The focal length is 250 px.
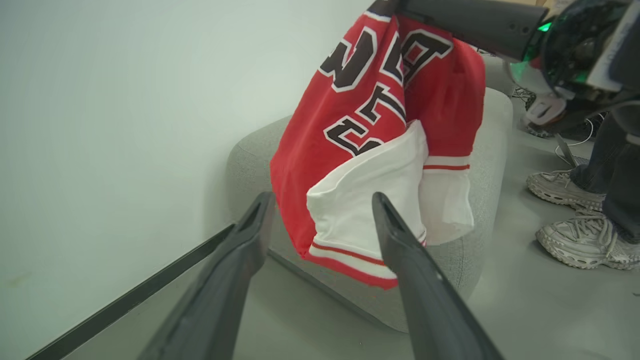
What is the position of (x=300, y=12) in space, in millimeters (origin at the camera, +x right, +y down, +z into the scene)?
(-57, -471, 626)

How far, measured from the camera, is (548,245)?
703mm

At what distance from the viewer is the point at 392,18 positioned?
6.51 inches

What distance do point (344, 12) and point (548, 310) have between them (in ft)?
3.314

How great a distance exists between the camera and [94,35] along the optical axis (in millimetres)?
340

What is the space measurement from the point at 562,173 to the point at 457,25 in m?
1.164

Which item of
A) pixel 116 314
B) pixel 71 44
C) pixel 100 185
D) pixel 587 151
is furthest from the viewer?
pixel 587 151

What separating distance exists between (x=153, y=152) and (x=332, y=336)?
21.31 inches

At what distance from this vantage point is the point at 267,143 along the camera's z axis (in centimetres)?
52.3

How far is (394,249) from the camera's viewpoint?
0.088 m

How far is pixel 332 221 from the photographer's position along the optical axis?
0.164 metres

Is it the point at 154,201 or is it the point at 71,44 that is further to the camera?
the point at 154,201

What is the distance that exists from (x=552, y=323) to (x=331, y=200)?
73.0 centimetres

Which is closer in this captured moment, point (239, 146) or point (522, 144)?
point (239, 146)

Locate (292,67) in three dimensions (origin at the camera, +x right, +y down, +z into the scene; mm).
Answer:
(-83, -348, 679)

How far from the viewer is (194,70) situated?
0.478 metres

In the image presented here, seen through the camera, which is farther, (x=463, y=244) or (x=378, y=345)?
(x=378, y=345)

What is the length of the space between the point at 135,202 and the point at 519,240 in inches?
41.98

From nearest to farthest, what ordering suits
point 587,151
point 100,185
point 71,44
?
point 71,44 → point 100,185 → point 587,151

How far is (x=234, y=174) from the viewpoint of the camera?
535mm

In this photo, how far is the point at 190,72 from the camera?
475 millimetres

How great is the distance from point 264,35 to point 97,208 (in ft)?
1.690

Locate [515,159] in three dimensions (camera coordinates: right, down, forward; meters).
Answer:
(0.999, -0.164, 1.226)
